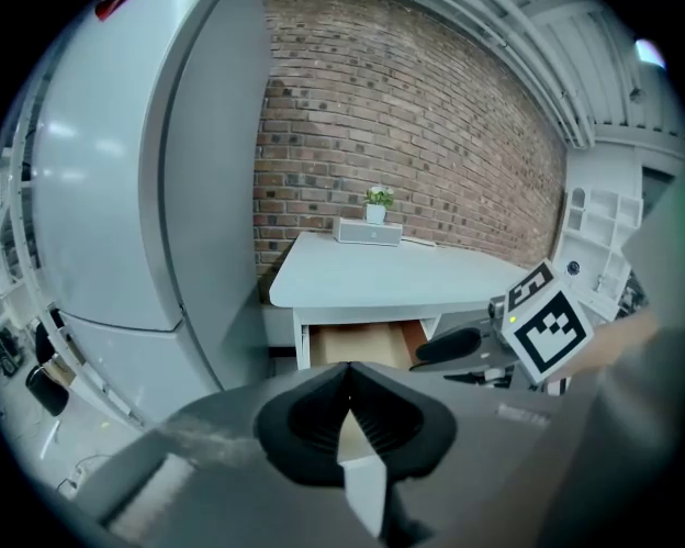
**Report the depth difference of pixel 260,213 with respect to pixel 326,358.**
Approx. 28.6 centimeters

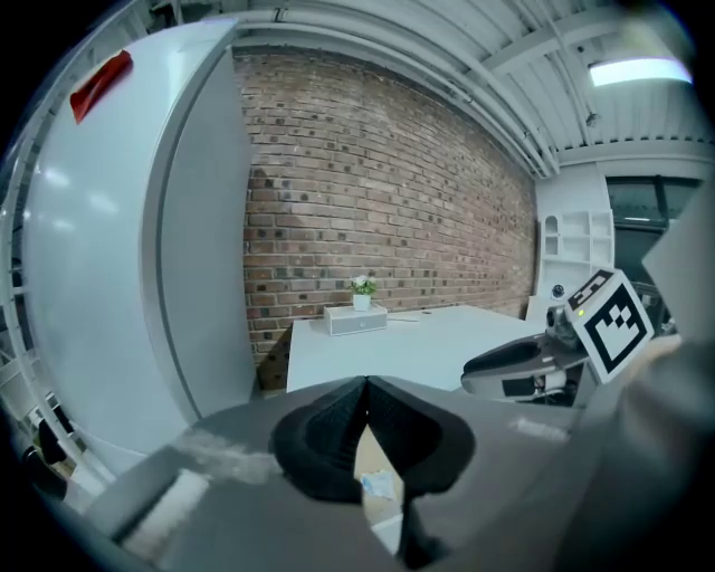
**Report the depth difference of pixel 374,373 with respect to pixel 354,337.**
Approx. -20.0 centimeters

